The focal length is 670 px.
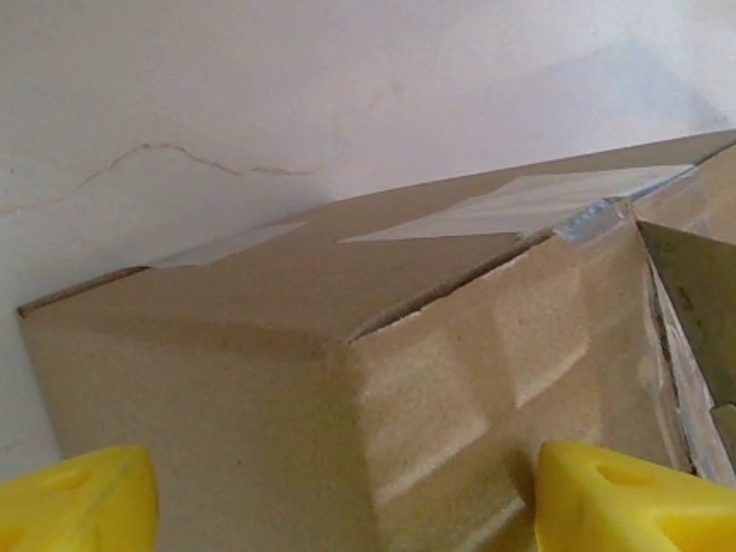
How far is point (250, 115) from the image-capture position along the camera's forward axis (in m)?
0.253

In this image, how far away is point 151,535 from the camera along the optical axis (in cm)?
9.5

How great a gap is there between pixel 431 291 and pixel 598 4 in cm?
38.9

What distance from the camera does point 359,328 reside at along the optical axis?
0.261 ft

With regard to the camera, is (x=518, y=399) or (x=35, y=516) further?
(x=518, y=399)

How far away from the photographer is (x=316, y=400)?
8.2 centimetres

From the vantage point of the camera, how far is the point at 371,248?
0.445ft

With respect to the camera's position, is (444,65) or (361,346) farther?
(444,65)

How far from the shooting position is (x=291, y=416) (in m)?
0.087

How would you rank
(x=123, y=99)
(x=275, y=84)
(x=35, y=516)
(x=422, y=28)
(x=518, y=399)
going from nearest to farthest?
(x=35, y=516)
(x=518, y=399)
(x=123, y=99)
(x=275, y=84)
(x=422, y=28)

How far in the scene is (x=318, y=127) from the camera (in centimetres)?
27.3

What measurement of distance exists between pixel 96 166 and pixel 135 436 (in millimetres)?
113

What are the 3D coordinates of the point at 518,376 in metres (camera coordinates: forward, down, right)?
(0.093, 0.013, 0.020)

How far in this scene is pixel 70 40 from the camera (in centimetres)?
20.9

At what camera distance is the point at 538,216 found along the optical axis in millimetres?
118

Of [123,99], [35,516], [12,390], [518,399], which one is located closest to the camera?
[35,516]

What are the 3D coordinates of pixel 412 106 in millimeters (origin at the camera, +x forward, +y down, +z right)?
(308, -78, 20)

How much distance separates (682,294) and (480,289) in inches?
1.80

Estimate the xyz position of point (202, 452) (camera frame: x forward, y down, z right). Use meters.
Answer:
(0.112, 0.029, -0.027)

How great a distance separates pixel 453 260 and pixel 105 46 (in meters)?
0.171

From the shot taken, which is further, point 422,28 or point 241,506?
point 422,28

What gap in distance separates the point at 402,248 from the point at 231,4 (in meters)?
0.168

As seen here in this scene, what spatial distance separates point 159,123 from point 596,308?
0.175m
